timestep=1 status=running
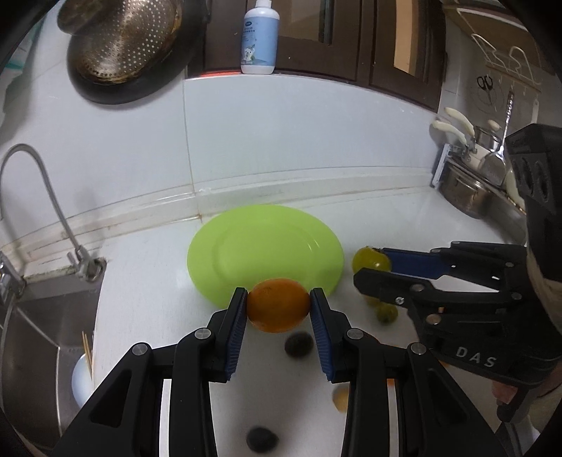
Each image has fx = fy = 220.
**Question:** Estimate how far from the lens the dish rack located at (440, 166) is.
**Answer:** 0.525 m.

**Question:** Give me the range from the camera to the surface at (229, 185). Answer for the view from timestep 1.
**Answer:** 0.385 m.

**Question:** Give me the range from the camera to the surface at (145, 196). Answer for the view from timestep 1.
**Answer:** 0.331 m.

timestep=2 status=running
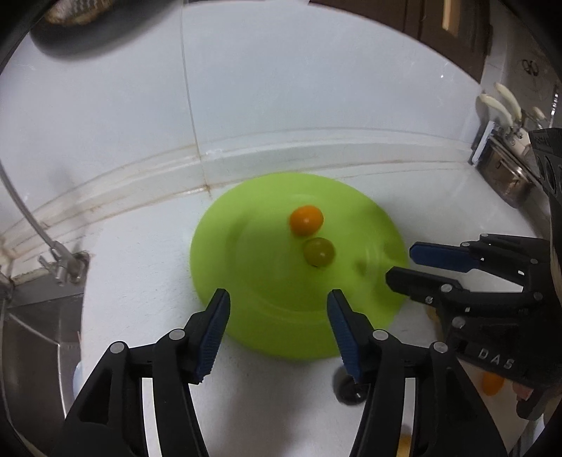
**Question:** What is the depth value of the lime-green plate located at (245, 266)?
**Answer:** 0.202 m.

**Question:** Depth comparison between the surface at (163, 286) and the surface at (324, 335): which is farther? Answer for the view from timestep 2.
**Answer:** The surface at (163, 286).

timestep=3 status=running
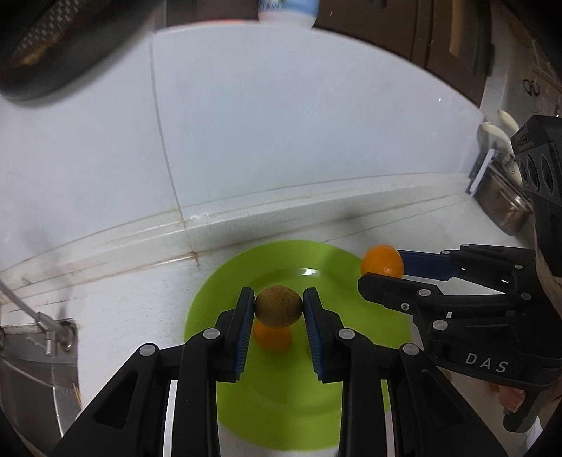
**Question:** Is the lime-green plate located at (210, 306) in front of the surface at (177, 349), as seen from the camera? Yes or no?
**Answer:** No.

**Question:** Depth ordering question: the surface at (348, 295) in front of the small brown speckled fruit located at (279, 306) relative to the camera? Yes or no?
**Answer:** No.

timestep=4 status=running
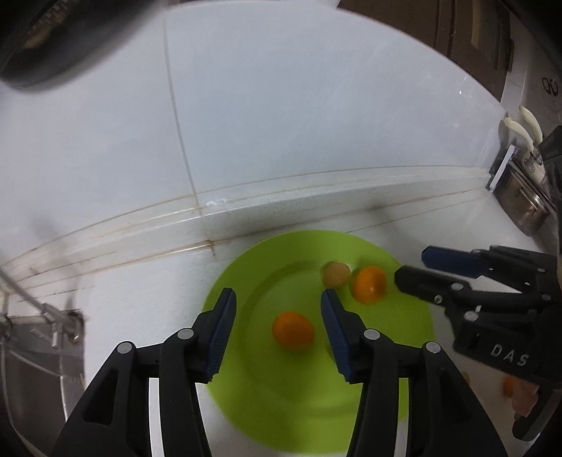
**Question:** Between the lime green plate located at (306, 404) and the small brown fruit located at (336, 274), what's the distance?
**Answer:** 0.123 m.

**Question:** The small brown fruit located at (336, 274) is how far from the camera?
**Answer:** 0.201 m.

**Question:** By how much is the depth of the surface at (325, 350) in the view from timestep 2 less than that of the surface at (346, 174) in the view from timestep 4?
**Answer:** 0.103 m.

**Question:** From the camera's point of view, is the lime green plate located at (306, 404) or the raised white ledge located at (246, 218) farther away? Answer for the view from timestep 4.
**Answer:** The raised white ledge.

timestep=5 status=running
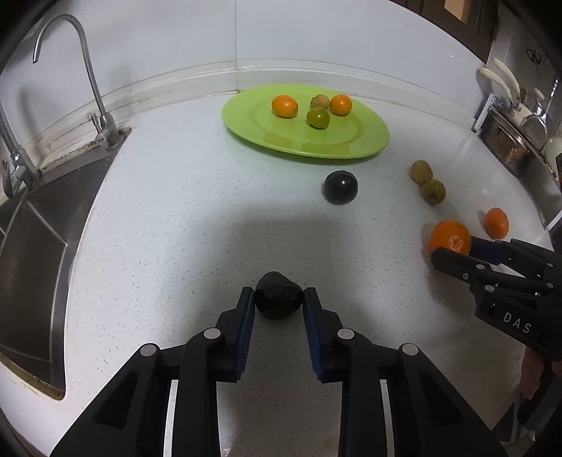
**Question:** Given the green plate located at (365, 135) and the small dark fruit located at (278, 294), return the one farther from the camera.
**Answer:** The green plate.

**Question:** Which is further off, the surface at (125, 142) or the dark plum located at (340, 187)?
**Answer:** The surface at (125, 142).

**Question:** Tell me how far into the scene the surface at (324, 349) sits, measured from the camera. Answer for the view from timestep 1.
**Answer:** 0.078 m.

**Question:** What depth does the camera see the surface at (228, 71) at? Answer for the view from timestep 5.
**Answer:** 0.283 m.

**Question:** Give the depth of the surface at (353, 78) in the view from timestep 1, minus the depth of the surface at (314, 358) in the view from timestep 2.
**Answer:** 0.235 m.

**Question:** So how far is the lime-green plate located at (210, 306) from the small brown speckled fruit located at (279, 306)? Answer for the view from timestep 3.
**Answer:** 0.113 m.

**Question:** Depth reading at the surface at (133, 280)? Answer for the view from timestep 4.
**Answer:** 0.209 m.

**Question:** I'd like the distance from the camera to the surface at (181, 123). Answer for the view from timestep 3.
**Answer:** 0.156 m.

